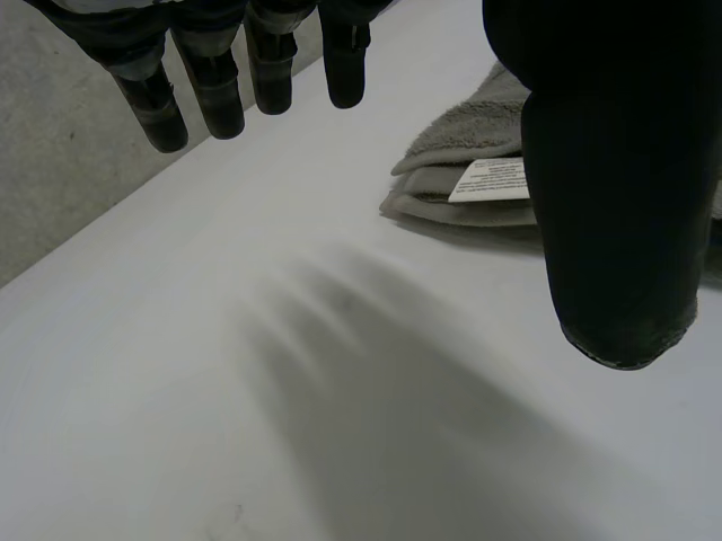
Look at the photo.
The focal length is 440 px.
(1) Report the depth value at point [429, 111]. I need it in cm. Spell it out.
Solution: Thirty-nine centimetres
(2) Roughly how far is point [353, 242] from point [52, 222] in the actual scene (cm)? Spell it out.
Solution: Fifty-one centimetres
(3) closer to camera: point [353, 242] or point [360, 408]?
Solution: Point [360, 408]
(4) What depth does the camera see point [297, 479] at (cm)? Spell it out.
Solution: Eighteen centimetres
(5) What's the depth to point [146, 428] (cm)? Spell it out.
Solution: Twenty-five centimetres
